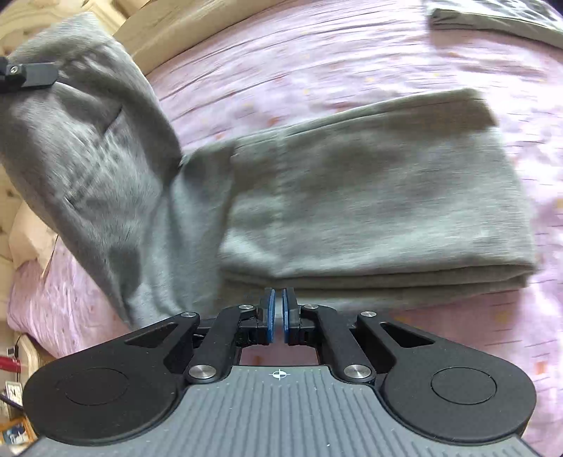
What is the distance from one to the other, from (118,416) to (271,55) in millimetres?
462

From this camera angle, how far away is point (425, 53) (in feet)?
0.758

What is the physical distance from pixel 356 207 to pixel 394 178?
1.54 inches

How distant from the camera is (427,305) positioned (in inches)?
6.00

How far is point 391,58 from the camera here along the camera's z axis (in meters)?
0.252

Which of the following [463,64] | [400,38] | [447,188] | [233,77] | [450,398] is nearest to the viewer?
[450,398]

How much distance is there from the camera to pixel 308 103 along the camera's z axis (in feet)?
0.914

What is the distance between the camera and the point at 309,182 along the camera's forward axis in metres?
0.216

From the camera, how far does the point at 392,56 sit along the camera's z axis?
25.2 cm

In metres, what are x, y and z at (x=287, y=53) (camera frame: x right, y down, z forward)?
(0.014, -0.286, 0.341)

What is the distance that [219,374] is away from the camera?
0.183ft

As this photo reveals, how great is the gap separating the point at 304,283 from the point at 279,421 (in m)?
0.152

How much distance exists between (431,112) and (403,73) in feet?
0.332

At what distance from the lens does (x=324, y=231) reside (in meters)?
0.200

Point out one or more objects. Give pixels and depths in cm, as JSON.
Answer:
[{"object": "grey pants", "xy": [369, 196], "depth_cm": 19.5}]

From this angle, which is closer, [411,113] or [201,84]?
[411,113]

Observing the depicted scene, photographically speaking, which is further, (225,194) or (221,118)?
(221,118)

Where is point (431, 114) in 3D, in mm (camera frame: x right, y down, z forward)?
(131, -103, 178)
